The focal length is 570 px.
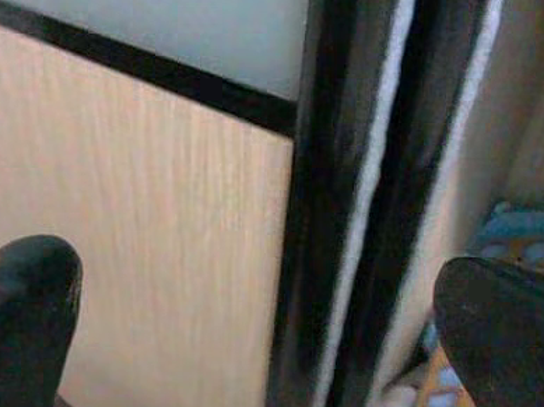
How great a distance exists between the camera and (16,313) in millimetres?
70

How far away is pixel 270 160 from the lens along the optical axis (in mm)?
332

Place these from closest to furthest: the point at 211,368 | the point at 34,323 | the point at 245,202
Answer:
the point at 34,323 → the point at 245,202 → the point at 211,368

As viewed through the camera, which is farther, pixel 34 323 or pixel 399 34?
pixel 399 34

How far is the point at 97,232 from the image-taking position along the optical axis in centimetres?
50.2

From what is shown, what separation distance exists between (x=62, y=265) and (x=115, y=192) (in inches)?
14.84

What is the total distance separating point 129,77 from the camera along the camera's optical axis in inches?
14.93

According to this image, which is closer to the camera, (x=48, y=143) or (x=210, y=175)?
(x=210, y=175)

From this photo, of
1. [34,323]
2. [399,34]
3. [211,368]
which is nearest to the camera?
[34,323]

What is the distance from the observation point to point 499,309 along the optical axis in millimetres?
85

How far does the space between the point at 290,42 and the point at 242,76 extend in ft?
0.135

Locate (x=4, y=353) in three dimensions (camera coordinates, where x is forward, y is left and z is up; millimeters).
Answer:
(65, 32, -18)

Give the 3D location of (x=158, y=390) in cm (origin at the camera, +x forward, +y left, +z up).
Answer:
(57.6, 11.8, -19.6)

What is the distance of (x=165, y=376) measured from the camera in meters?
0.550

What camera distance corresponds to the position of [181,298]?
463 millimetres

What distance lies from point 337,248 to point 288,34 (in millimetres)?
122

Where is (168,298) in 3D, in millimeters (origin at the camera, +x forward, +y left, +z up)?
(476, 88, -81)

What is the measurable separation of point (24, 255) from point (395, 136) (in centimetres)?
24.2

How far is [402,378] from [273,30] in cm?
50.2

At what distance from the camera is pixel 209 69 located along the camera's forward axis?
33.7 centimetres

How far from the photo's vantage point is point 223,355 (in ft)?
1.526

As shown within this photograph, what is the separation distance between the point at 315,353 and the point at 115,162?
206 millimetres

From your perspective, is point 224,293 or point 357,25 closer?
point 357,25
